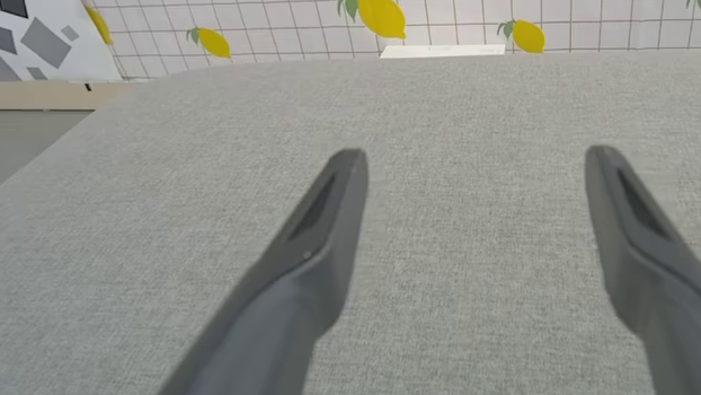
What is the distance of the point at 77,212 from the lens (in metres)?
0.358

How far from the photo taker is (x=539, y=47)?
900 millimetres

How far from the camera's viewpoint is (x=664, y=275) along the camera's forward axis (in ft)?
0.243

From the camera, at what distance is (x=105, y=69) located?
1247mm

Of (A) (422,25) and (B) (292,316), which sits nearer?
(B) (292,316)

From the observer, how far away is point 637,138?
0.289m

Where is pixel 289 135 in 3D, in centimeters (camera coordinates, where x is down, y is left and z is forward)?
(-4.1, 4.0, 37.3)

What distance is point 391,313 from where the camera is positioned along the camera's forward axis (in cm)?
24.0

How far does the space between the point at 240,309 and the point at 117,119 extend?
1.412 feet

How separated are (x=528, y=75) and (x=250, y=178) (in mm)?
206

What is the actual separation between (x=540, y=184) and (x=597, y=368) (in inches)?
4.19

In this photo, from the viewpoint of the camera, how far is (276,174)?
0.341 meters

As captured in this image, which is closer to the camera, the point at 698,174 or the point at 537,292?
the point at 537,292

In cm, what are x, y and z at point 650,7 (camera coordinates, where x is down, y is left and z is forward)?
(-30.6, -48.3, 79.6)

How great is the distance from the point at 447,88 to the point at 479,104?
1.38 inches

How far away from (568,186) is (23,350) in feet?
0.861

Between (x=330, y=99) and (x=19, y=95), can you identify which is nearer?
(x=330, y=99)

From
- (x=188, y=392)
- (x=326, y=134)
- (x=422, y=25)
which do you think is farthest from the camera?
(x=422, y=25)

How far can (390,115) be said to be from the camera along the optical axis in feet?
1.202

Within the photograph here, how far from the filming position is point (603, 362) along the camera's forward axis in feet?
0.650

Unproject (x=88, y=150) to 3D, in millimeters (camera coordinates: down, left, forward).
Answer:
(-36, 185, 428)

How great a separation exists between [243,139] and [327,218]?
30.2cm

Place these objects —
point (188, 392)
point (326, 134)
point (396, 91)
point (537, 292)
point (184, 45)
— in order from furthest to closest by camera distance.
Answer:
1. point (184, 45)
2. point (396, 91)
3. point (326, 134)
4. point (537, 292)
5. point (188, 392)
